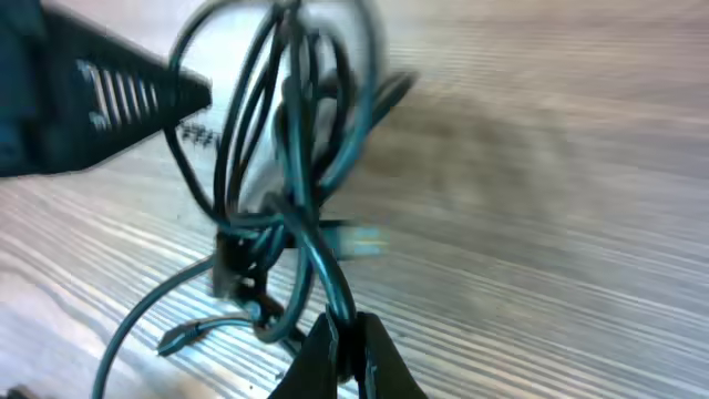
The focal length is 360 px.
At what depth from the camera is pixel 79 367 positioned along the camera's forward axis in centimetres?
35.2

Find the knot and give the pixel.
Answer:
(281, 211)

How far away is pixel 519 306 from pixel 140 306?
310 mm

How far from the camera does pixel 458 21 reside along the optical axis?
22.1cm

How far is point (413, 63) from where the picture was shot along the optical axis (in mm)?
231

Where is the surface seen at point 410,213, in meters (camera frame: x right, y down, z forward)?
(0.038, 0.009, 0.228)

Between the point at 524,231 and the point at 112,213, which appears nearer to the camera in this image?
the point at 524,231

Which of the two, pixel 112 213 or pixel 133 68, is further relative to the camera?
pixel 112 213

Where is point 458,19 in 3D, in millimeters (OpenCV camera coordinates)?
(66, -111, 221)

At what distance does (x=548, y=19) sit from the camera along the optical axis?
0.201m

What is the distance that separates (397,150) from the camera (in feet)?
0.764

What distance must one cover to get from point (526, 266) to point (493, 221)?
31mm

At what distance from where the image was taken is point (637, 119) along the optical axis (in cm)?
18.3

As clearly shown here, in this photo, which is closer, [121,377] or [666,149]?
[666,149]

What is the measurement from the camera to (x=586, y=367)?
0.188m

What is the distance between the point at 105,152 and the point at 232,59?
163mm

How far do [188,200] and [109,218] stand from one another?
4.13 inches

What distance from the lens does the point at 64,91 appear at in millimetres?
140
